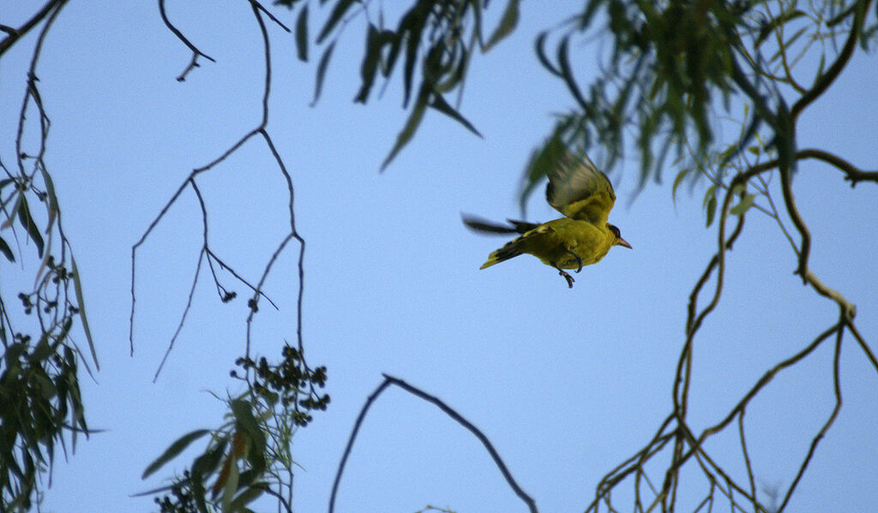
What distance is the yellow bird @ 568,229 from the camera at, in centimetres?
approx. 194.7 cm

